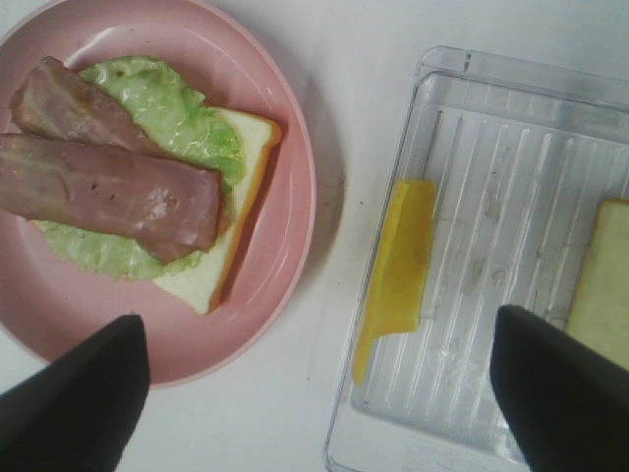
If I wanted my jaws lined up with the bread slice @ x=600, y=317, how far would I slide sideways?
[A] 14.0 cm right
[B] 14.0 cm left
[A]

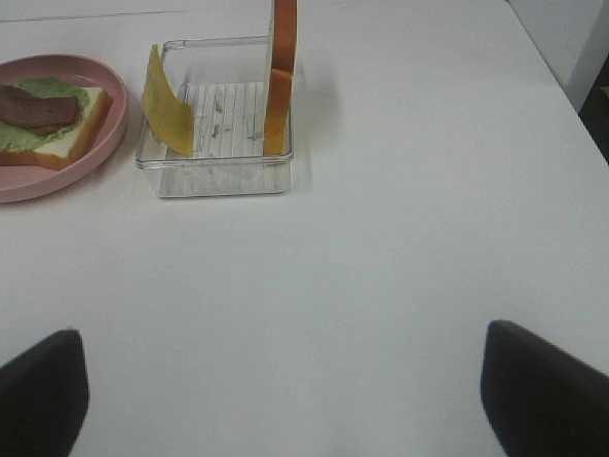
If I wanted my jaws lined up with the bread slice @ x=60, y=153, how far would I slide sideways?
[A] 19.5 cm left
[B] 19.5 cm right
[A]

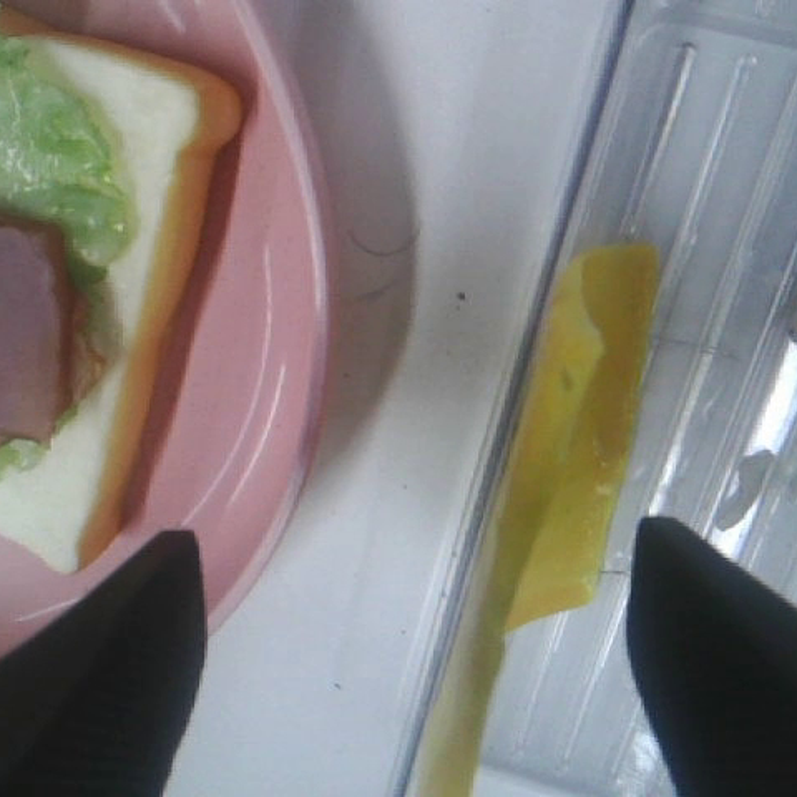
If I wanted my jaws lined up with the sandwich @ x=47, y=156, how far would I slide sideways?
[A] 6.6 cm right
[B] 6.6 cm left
[B]

